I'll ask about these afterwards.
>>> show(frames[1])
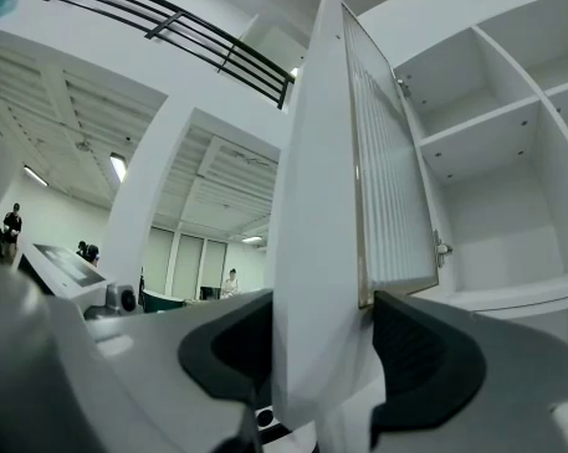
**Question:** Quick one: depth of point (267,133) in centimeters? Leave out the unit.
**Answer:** 149.9

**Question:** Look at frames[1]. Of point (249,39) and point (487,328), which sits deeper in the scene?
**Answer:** point (249,39)

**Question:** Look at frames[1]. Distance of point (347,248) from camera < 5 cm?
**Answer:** No.

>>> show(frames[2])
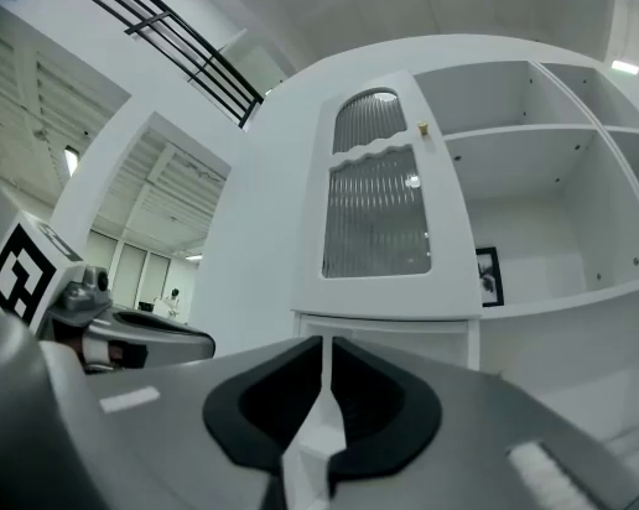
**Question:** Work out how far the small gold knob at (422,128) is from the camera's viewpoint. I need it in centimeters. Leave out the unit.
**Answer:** 27.1

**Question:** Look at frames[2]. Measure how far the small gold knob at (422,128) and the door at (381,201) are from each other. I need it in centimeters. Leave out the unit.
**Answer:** 16.4

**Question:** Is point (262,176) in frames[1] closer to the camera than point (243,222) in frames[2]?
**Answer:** No.

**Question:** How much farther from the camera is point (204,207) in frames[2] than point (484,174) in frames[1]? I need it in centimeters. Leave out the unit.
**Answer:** 218.8

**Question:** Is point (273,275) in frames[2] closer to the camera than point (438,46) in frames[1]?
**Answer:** No.

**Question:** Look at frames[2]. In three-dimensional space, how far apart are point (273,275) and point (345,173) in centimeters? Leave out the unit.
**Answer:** 51.9

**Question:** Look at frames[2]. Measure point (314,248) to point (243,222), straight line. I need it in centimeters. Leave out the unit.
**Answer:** 82.1

